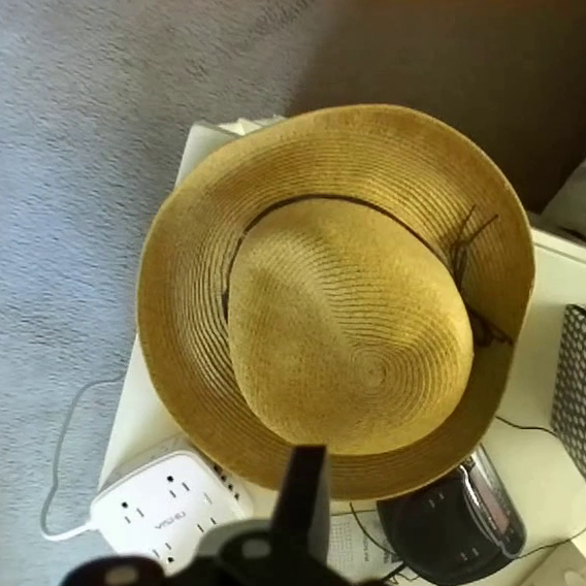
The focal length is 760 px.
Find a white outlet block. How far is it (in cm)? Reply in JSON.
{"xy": [173, 505], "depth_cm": 63.2}
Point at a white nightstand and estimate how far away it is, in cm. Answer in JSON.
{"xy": [544, 268], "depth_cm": 61.1}
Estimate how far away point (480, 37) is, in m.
1.194
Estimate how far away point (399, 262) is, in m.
0.496
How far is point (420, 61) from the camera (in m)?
1.203
